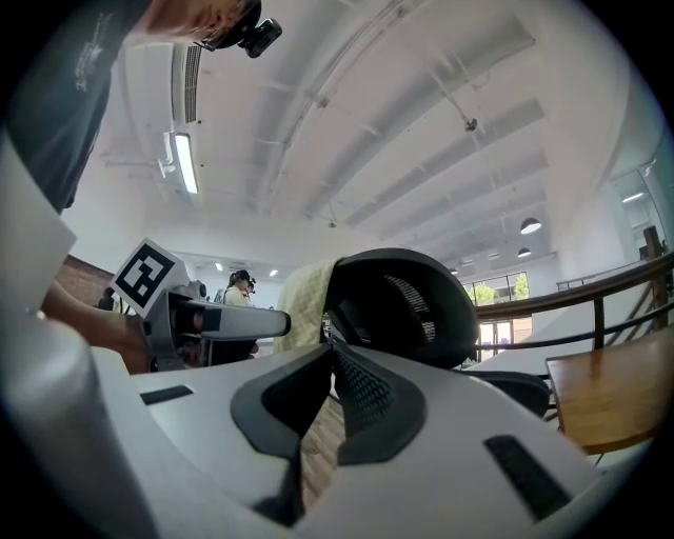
The cloth near [303, 300] lies at roughly 17 cm from the camera.
The surface at [229, 243] lies at roughly 341 cm from the camera.
The surface at [373, 217] lies at roughly 412 cm from the camera.
The surface at [370, 228] lies at roughly 466 cm from the camera.
The surface at [333, 120] lies at roughly 184 cm from the camera.
The surface at [338, 127] lies at roughly 196 cm from the camera.
The distance between the camera and the surface at [314, 168] comes out to 273 cm.
